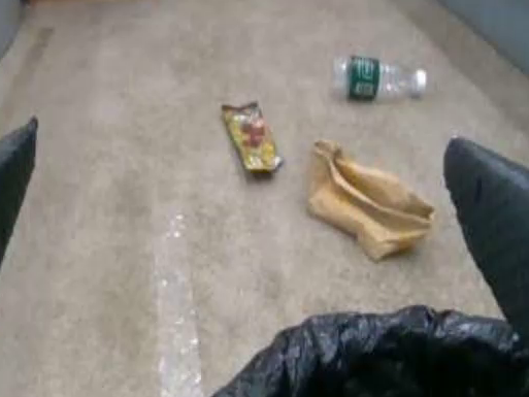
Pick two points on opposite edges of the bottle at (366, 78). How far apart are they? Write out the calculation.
True size: about 17.5 cm
Edge pixels: (333, 78), (426, 78)
Size in pixels = 426 - 333 = 93 px
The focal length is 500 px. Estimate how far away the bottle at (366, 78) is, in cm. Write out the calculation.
Distance from the camera = focal length * true size / size in pixels = 500 * 17.5 / 93 = 94.1 cm
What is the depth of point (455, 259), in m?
0.664
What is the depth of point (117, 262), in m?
0.694
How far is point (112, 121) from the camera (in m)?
0.983
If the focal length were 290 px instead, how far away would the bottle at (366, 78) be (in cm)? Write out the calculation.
Distance from the camera = focal length * true size / size in pixels = 290 * 17.5 / 93 = 54.6 cm
